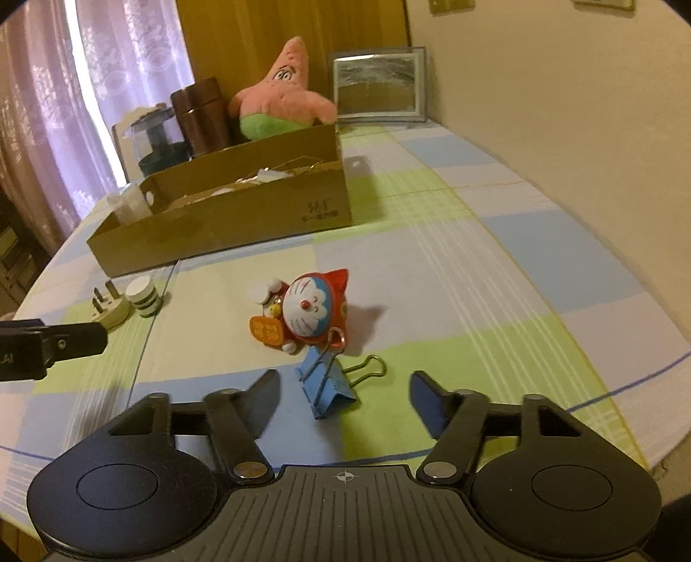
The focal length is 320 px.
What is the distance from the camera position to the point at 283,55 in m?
0.518

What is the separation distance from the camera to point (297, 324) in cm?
19.9

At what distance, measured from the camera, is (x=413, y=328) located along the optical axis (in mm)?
222

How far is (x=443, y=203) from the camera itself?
341mm

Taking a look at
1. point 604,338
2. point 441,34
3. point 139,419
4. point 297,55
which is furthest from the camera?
point 297,55

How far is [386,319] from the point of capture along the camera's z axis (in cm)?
23.2

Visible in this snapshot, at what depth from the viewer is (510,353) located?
192mm

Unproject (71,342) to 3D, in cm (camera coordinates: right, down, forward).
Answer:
(-14.4, 2.2, 12.3)

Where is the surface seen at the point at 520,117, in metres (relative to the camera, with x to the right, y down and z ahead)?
(0.230, -0.238, 0.331)

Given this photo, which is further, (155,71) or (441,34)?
(155,71)

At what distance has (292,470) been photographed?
0.186 feet

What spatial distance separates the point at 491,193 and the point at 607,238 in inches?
5.96

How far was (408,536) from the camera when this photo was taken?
4.0cm

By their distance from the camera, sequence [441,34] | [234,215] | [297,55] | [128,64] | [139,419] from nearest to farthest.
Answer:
[139,419]
[234,215]
[441,34]
[297,55]
[128,64]

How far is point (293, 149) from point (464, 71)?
320mm

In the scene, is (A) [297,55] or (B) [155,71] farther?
(B) [155,71]

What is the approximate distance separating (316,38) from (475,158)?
0.452 metres

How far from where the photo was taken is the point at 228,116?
57.7 centimetres

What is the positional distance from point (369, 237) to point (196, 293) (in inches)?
6.98

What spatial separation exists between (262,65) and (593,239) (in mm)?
695

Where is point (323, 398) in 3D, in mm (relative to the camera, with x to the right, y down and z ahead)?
(-12, 57, 180)

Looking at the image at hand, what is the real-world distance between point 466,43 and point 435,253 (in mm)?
397

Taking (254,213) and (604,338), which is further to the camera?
(254,213)
